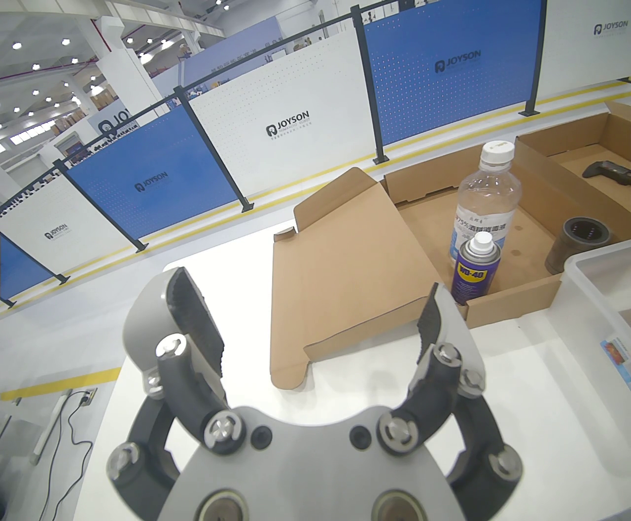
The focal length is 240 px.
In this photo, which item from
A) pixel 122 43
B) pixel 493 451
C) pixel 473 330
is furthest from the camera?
pixel 122 43

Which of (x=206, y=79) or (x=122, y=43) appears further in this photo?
(x=122, y=43)

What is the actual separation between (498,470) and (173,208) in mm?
3031

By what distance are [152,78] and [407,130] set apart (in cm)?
286.2

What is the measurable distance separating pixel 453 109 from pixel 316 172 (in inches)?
54.84

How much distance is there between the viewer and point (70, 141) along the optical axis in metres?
2.593

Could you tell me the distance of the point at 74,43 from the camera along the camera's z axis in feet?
7.314

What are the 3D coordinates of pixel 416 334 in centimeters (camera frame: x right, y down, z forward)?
(14.7, 8.8, 32.1)

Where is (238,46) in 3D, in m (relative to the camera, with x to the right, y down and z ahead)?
(-0.718, -2.250, 2.255)

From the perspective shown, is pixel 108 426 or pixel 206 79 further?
pixel 206 79

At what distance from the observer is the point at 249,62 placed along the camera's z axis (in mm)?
1920

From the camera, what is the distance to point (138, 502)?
55 millimetres

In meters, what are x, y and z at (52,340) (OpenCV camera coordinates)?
(-2.496, 0.684, 2.118)

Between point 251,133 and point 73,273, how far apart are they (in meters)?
3.132

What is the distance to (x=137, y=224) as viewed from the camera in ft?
8.746

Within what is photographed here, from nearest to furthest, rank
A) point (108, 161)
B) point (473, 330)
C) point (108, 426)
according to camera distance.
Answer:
point (473, 330) < point (108, 426) < point (108, 161)

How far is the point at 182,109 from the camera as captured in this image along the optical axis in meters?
1.933

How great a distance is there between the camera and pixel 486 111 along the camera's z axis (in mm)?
2108

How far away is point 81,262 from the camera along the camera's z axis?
9.872ft

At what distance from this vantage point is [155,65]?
99.43 inches

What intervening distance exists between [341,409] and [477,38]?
9.068ft

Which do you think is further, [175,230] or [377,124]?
[175,230]

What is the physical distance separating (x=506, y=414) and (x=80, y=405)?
224.1 centimetres
